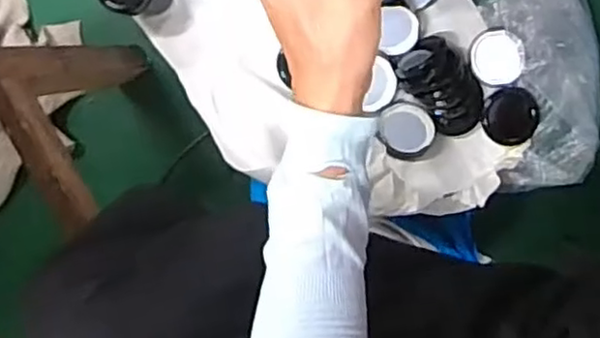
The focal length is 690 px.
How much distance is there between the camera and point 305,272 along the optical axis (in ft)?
1.237

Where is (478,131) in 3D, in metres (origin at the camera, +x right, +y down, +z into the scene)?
(0.201, -0.042, 0.746)

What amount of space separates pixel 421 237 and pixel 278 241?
0.390 meters

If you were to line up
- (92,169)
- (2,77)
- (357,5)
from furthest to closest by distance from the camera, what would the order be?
(92,169) → (2,77) → (357,5)

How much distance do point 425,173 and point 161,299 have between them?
0.383 m

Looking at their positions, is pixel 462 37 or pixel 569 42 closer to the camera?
pixel 569 42

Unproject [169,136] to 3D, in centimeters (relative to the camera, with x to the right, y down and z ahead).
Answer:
(-14.7, -4.0, 83.4)

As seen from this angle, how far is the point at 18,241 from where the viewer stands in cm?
98.6

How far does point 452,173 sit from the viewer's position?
73.4 centimetres

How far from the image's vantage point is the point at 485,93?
2.485 ft

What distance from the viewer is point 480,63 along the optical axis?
1185 millimetres

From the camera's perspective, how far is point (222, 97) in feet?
2.549

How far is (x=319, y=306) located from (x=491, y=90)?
45.6 cm

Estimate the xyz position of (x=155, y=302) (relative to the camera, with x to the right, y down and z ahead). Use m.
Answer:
(-0.081, 0.077, 0.421)

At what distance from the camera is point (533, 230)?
0.752 metres

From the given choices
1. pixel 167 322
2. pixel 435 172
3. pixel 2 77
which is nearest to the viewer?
pixel 167 322

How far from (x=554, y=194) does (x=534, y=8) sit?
207mm

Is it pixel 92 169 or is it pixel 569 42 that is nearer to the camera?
pixel 569 42

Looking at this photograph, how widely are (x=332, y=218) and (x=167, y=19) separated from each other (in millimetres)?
537

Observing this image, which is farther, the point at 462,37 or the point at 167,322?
the point at 462,37

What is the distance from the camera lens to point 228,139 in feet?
2.458

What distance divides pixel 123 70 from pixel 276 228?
0.473m

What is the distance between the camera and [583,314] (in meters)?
0.427
